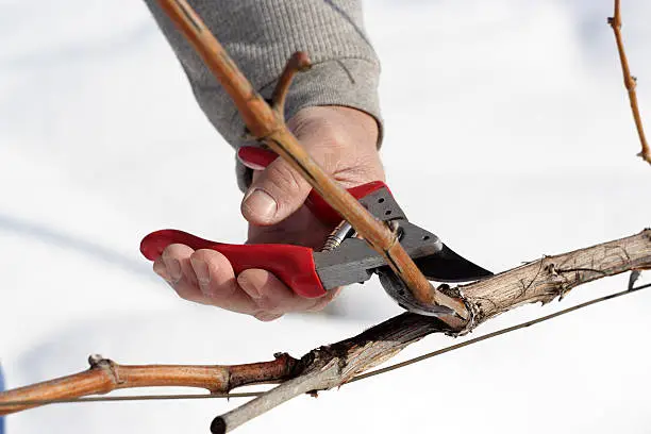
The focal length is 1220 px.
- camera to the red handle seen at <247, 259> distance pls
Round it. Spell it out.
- Seventy-five centimetres
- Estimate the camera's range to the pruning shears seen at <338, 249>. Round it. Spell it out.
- Seventy-two centimetres
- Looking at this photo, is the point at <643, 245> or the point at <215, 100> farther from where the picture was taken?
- The point at <215, 100>
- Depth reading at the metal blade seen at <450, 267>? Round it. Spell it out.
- Seventy-two centimetres
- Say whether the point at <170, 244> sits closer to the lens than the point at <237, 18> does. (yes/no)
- Yes
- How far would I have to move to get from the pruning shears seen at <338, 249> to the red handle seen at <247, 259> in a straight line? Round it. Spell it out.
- Six centimetres
